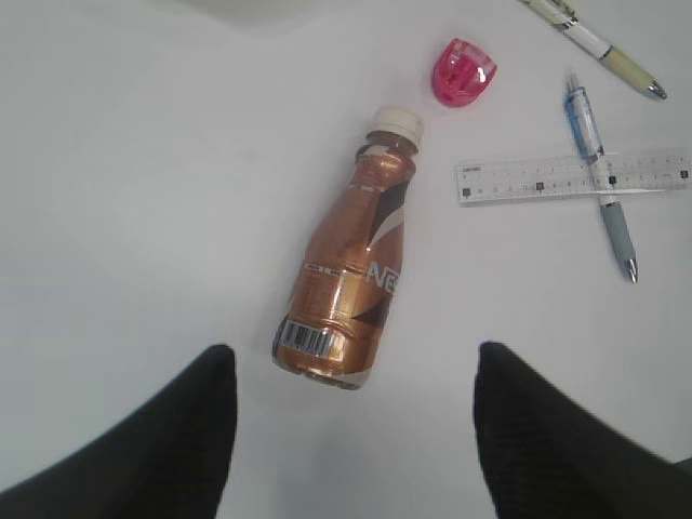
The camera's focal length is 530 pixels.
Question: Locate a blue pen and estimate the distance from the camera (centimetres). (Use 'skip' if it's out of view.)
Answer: (x=600, y=178), 36.3 centimetres

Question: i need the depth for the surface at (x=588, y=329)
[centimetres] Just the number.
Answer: 35.8

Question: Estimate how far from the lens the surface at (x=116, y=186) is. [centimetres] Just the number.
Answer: 32.9

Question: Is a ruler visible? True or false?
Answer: True.

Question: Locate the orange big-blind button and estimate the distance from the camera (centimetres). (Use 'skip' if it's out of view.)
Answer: skip

